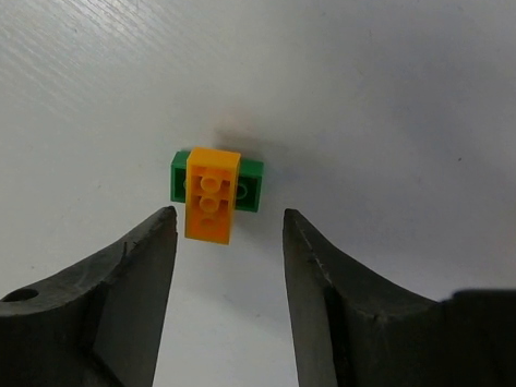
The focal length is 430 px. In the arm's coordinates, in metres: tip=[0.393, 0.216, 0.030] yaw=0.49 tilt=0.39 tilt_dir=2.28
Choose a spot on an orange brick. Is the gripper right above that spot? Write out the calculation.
Orange brick: pixel (211, 169)
Spot straight below the gripper: (227, 217)
Gap right in the image ≈ -0.004 m
Gap up in the image ≈ 0.020 m
Image right, in the arm's axes = (cos(yaw), sin(yaw)) = (cos(0.49), sin(0.49)) = (0.882, 0.471)
Image up, in the arm's axes = (-sin(yaw), cos(yaw)) = (-0.471, 0.882)
Move = gap right * image right + gap up * image up = -0.004 * (0.882, 0.471) + 0.020 * (-0.471, 0.882) = (-0.013, 0.016) m
New position = tip + move = (0.393, 0.216) + (-0.013, 0.016) = (0.380, 0.232) m
Distance to move = sqrt((-0.013)^2 + 0.016^2) = 0.021 m
Lined up (within 0.02 m)? 0.021 >= 0.02, so no
